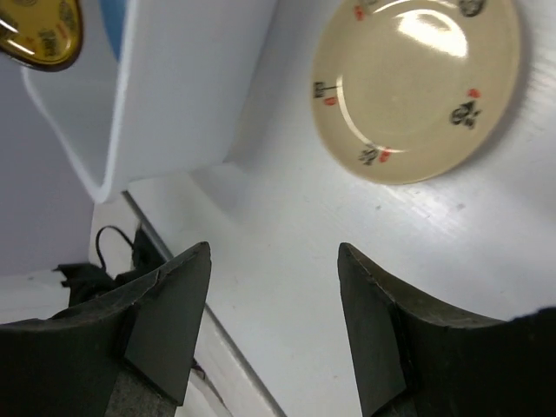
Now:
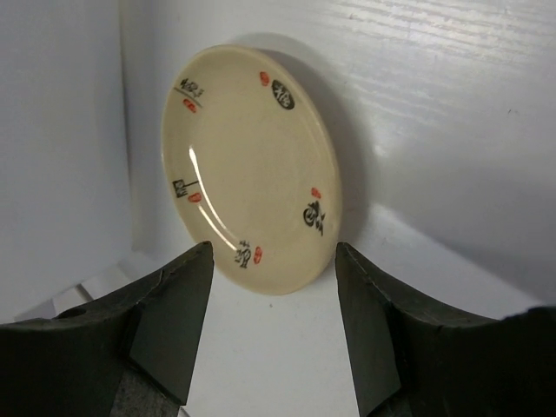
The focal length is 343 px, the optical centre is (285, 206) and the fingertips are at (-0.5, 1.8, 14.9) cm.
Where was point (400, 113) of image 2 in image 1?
out of view
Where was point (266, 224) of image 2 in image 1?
[404, 125]
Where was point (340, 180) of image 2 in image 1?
[511, 77]
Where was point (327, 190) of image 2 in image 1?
[490, 88]
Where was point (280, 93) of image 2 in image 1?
[468, 1]
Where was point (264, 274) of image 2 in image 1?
[388, 170]
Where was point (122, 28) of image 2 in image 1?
out of view
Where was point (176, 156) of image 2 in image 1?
[325, 60]
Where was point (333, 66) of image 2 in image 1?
out of view
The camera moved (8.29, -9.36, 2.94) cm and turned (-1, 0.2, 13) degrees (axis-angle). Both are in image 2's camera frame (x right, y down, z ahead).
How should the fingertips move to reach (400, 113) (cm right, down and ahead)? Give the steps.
Match in image 1: out of view, so can't triangulate
Depth by eye ≈ 14.8 cm
Right of the camera = (x - centre x) * depth / focal length = (400 - 285) * 14.8 / 343 = 5.0 cm
Down from the camera = (y - centre y) * depth / focal length = (113 - 206) * 14.8 / 343 = -4.0 cm
Offset = (right, down, depth) - fingertips = (5.0, -4.0, 14.8) - (-0.5, 1.8, 14.9) = (5.5, -5.8, -0.1) cm
If I closed now, would that point be between the fingertips? no
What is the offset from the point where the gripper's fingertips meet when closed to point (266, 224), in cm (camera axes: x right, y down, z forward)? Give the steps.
Match in image 1: (404, 125)
Lens distortion: small
With the camera's turn undone = (404, 125) rotated by (1, -0.2, -13) degrees = (381, 94)
Disparity in y = 94 - 224 = -130 px
Pixels from centre = 94 - 206 = -112 px
Depth = (focal length * move down - pixels from centre * move ahead) / disparity = (343 * (-9.36) - (-112) * 2.94) / (-130) = (-3210.48 - (-329.28)) / (-130) = -2881.2 / (-130) = 22.2 cm
Right of the camera = (x - centre x) * depth / focal length = (266 - 285) * 22.2 / 343 = -1.2 cm
Down from the camera = (y - centre y) * depth / focal length = (224 - 206) * 22.2 / 343 = 1.2 cm
Offset = (right, down, depth) - fingertips = (-1.2, 1.2, 22.2) - (-0.5, 1.8, 14.9) = (-0.7, -0.6, 7.3) cm
If I closed now, would that point be between the fingertips? no
